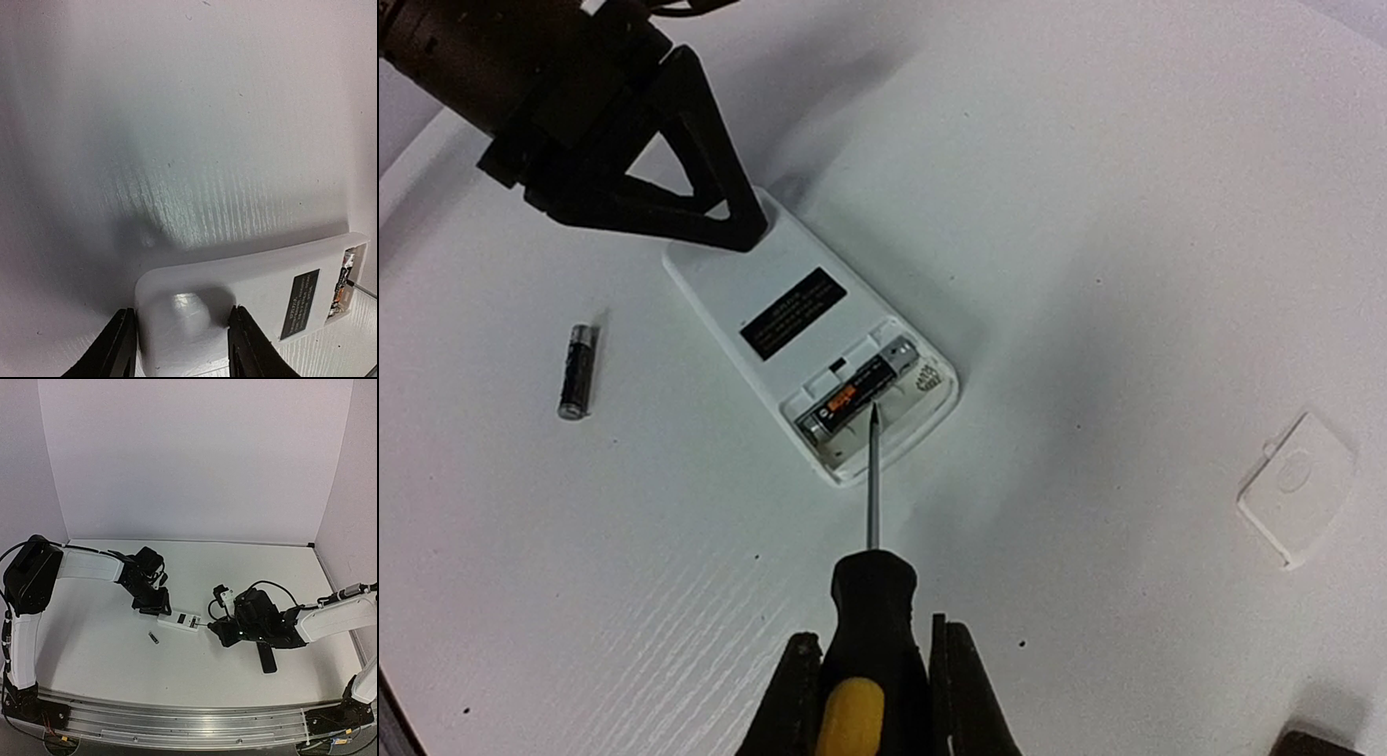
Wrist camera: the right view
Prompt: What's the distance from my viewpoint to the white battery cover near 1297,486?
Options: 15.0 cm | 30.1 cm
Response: 15.0 cm

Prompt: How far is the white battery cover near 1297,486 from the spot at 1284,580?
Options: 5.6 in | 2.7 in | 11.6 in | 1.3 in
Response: 1.3 in

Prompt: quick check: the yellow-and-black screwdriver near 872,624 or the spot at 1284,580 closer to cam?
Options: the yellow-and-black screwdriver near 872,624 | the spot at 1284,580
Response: the yellow-and-black screwdriver near 872,624

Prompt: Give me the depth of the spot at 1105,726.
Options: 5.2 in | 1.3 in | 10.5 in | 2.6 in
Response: 5.2 in

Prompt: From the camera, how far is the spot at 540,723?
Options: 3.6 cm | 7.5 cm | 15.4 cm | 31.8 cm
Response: 15.4 cm

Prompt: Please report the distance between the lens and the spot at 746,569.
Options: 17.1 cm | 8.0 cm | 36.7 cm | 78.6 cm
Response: 17.1 cm

